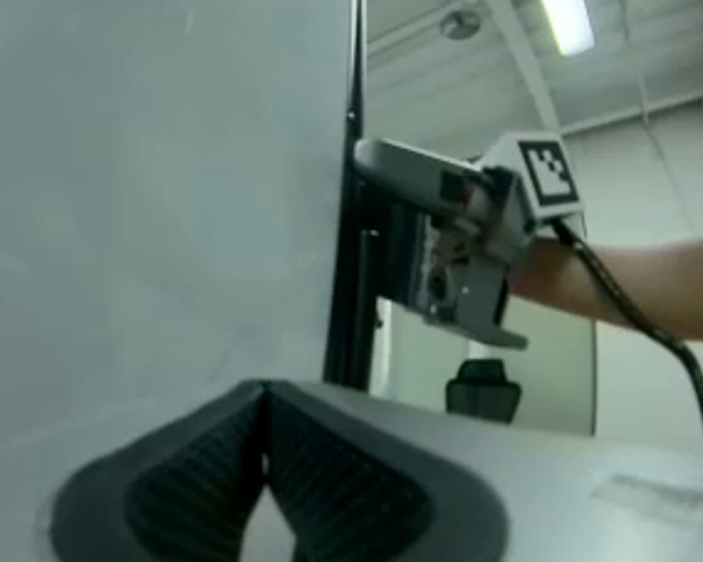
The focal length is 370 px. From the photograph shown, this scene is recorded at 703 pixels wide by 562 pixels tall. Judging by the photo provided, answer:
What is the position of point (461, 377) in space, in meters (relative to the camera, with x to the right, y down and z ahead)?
(0.714, 0.625, 2.506)

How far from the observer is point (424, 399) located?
2.851 m

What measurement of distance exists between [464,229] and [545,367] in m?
2.576

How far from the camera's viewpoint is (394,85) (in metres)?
2.324

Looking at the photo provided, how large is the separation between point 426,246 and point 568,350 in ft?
8.443

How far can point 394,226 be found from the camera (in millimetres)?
276

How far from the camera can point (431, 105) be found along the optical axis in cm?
252.1

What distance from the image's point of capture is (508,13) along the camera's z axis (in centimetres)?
153.3

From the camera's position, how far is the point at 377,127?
2838 mm

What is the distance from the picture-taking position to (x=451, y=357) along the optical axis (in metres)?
2.825

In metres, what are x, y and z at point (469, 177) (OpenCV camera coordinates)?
(0.087, -0.072, 0.268)

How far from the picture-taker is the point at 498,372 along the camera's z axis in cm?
238.7

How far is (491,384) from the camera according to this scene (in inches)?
94.08

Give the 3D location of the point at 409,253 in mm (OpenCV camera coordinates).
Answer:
(43, -19, 282)

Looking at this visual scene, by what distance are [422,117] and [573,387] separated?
2088mm
